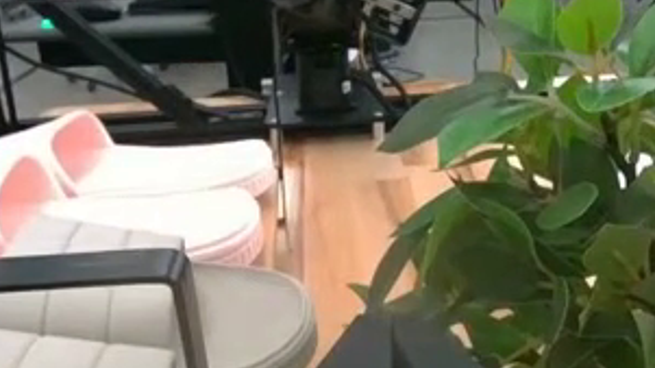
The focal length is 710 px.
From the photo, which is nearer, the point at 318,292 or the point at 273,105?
the point at 318,292

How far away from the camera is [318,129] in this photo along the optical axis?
0.75m

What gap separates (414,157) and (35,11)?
40.6cm

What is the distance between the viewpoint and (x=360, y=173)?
2.146 ft

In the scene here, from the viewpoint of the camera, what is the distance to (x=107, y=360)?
236 millimetres

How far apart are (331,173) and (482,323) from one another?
458 mm

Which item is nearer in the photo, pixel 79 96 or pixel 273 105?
pixel 273 105

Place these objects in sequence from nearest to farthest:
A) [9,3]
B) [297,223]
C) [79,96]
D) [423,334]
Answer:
[423,334], [297,223], [9,3], [79,96]

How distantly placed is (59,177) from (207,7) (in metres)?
0.76

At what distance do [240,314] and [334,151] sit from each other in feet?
1.37

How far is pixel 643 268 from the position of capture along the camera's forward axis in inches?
7.70

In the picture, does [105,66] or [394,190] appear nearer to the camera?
[394,190]

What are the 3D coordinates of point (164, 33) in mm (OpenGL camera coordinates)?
(-252, 230, -1096)

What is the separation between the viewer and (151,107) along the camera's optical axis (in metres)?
0.82

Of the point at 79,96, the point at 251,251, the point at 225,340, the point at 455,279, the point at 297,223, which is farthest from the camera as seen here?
the point at 79,96

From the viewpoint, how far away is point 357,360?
0.09 meters

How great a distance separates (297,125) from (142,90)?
16.8 centimetres

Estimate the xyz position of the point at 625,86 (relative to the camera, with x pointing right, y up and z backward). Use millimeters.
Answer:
(83, 27, -197)

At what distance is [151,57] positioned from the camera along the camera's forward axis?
1.11m

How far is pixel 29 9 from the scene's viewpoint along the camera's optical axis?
75.1 centimetres

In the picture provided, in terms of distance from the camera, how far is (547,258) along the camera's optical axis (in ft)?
0.65

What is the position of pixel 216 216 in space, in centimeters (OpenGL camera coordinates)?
(-6.2, -1.9, -39.5)

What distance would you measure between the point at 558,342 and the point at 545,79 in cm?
8.0
